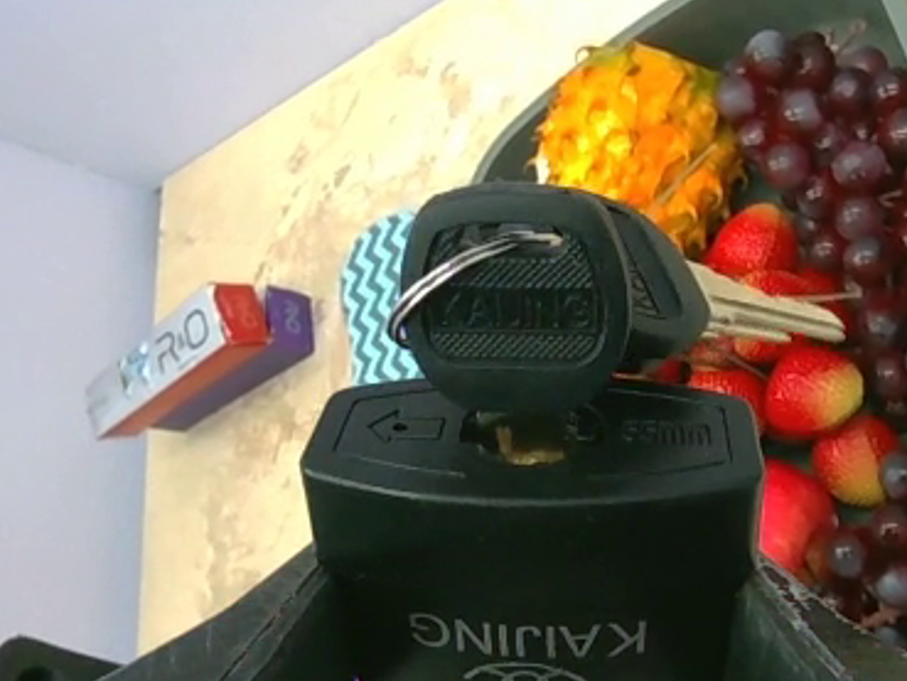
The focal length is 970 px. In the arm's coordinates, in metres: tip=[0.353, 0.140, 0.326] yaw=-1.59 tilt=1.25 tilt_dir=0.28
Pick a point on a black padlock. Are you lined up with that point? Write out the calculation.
Black padlock: pixel (537, 571)
Going straight down, the gripper lands at: (538, 561)
Offset right in the image ≈ 0.021 m
Offset up in the image ≈ -0.006 m
Image right, in the arm's axes = (cos(yaw), sin(yaw)) = (cos(-1.59), sin(-1.59)) = (-0.019, -1.000)
Image up, in the arm's axes = (-sin(yaw), cos(yaw)) = (1.000, -0.019)
Move = offset right × image right + offset up × image up = 0.021 × (-0.019, -1.000) + (-0.006) × (1.000, -0.019) = (-0.006, -0.021) m
Target = tip + move = (0.353, 0.140) + (-0.006, -0.021) = (0.347, 0.119) m
Distance to move = √((-0.006)² + (-0.021)²) = 0.022 m
Lined up (within 0.02 m)? 0.022 ≥ 0.02, so no
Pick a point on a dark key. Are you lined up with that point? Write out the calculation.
Dark key: pixel (524, 330)
Going straight down, the gripper lands at: (538, 561)
Offset right in the image ≈ 0.029 m
Offset up in the image ≈ 0.021 m
Image right, in the arm's axes = (cos(yaw), sin(yaw)) = (cos(-1.59), sin(-1.59)) = (-0.019, -1.000)
Image up, in the arm's axes = (-sin(yaw), cos(yaw)) = (1.000, -0.019)
Move = offset right × image right + offset up × image up = 0.029 × (-0.019, -1.000) + 0.021 × (1.000, -0.019) = (0.020, -0.029) m
Target = tip + move = (0.353, 0.140) + (0.020, -0.029) = (0.373, 0.111) m
Distance to move = √(0.020² + (-0.029)²) = 0.035 m
Lined up (within 0.02 m)? 0.035 ≥ 0.02, so no
